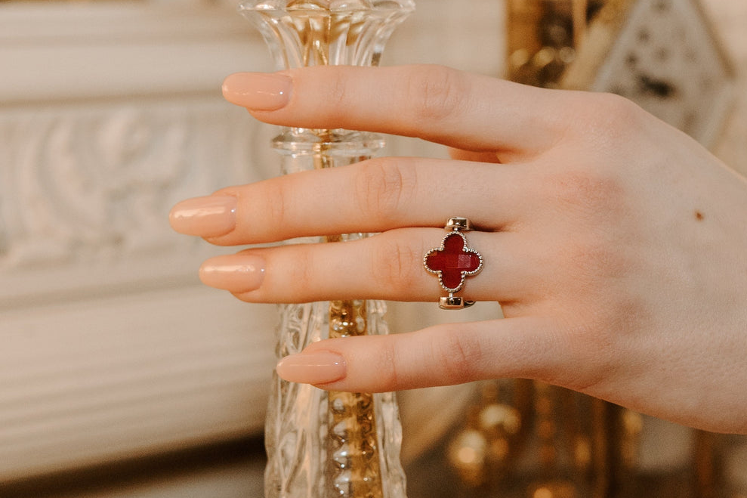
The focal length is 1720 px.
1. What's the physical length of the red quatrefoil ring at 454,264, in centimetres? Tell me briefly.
Maybe 2.3 cm.
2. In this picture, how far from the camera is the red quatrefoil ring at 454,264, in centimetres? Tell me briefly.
44.2 cm.
